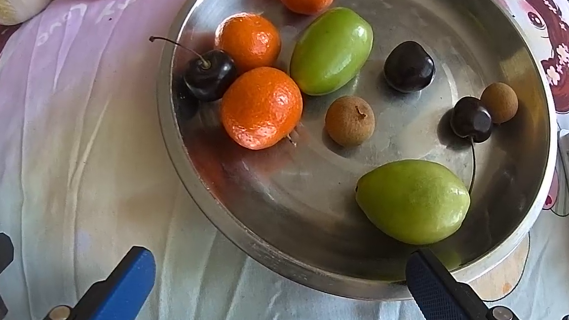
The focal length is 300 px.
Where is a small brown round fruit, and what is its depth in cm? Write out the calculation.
Position in the image: (350, 116)
Edges: (350, 96), (350, 146)
Span in pixels = 146 - 96 = 50 px
Actual span: about 2.6 cm
Distance from the camera = focal length * actual span / span in pixels = 300 * 2.6 / 50 = 15.6 cm
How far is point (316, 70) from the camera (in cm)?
14.6
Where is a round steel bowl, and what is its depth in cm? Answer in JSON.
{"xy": [284, 200], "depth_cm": 15.2}
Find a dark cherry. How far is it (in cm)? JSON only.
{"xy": [408, 69], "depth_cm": 15.4}
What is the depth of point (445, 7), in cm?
18.3
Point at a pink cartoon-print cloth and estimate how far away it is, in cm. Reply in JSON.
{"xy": [26, 131], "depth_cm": 17.0}
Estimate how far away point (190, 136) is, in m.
0.140
